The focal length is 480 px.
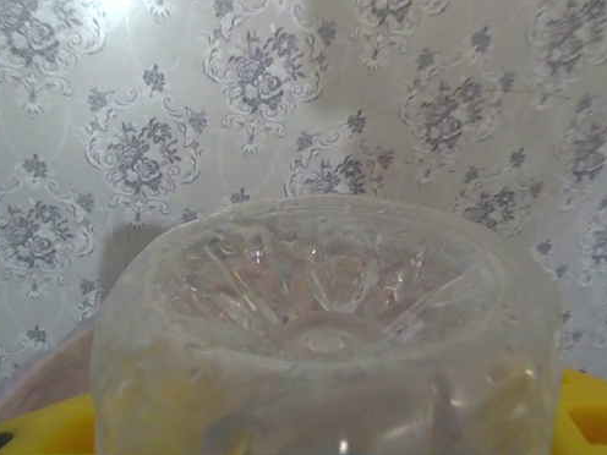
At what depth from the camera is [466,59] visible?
0.271 meters

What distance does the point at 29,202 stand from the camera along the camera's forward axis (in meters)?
0.293

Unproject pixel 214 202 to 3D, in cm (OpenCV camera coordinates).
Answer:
(-5.5, -1.6, 30.5)

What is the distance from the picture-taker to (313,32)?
0.256 m

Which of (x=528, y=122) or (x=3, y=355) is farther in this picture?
(x=3, y=355)

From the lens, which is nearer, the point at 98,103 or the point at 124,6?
the point at 124,6

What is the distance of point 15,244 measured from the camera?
1.006ft

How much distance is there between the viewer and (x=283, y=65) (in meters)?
0.264

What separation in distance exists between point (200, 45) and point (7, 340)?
0.801 feet

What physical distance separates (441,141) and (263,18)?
0.131 meters

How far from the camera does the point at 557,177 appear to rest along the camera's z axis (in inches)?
12.67

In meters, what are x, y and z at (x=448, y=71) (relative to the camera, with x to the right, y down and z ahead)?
(0.086, -0.092, 0.274)

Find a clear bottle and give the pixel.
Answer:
[326, 338]

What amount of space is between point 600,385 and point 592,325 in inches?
15.88

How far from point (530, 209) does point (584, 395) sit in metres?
0.294

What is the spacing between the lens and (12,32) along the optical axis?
243 millimetres

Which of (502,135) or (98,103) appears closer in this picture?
(98,103)

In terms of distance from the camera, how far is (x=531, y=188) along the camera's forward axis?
0.325 metres
